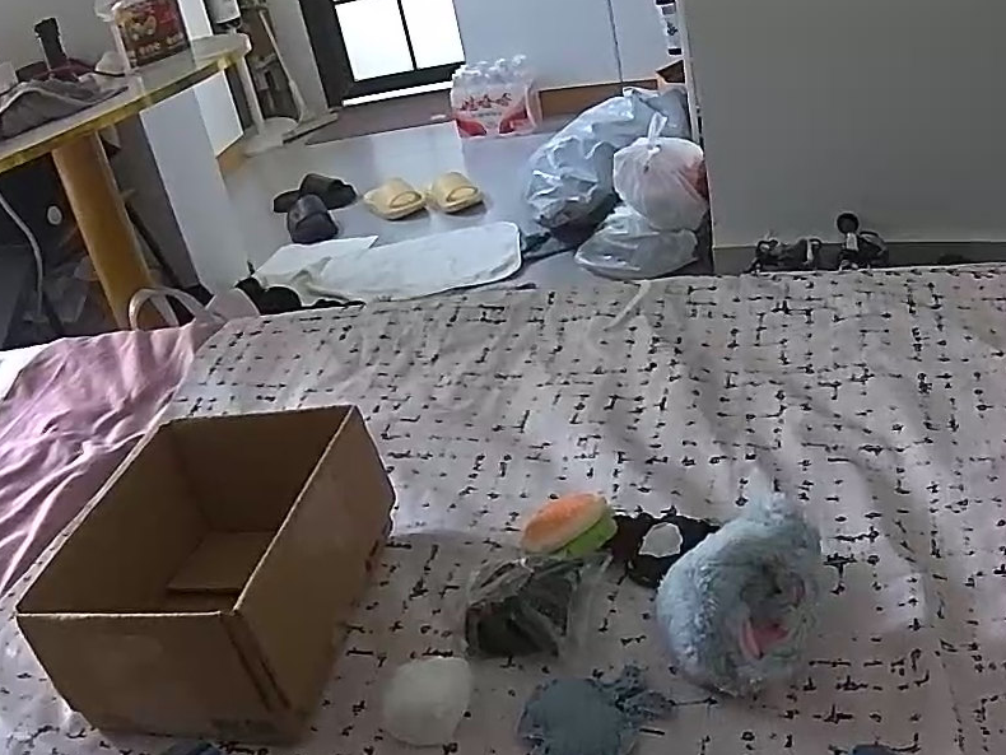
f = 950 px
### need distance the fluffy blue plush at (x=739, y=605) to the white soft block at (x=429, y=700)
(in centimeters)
15.9cm

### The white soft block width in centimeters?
4.7cm

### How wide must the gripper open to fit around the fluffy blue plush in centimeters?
9.5cm

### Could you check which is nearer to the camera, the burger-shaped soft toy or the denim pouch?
the denim pouch

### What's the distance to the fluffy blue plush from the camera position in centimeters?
43.5cm

